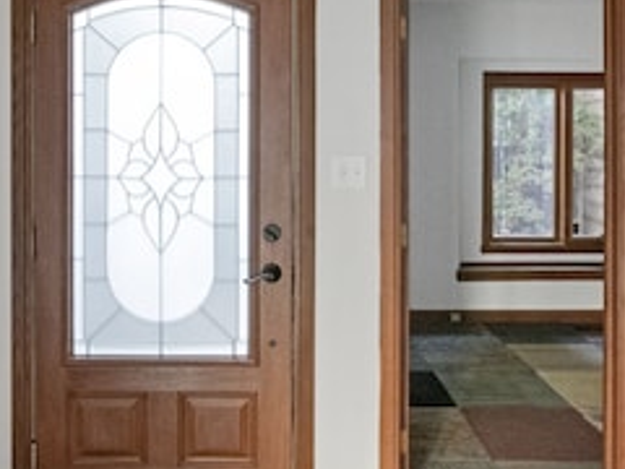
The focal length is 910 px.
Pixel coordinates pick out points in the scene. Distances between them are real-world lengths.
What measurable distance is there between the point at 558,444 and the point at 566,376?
137cm

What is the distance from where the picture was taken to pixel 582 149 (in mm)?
7352

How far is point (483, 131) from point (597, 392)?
2.53 m

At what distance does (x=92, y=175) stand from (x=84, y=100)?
0.28m

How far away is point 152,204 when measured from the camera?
3.32 metres

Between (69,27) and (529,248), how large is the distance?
196 inches

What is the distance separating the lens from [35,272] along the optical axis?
10.9ft

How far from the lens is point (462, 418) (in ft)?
16.0

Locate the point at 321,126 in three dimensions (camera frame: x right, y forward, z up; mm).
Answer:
(30, 3265, 393)

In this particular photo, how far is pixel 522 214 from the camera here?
7395mm

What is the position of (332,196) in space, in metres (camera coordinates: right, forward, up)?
(0.07, 3.29, 0.14)

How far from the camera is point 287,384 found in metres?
3.38

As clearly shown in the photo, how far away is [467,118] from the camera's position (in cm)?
721

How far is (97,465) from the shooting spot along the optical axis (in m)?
3.39

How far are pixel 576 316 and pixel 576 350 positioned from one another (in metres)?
0.92

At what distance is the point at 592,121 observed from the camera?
24.0 feet

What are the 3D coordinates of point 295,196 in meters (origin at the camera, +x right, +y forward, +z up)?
(-0.06, 3.30, 0.14)

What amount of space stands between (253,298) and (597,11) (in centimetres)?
487
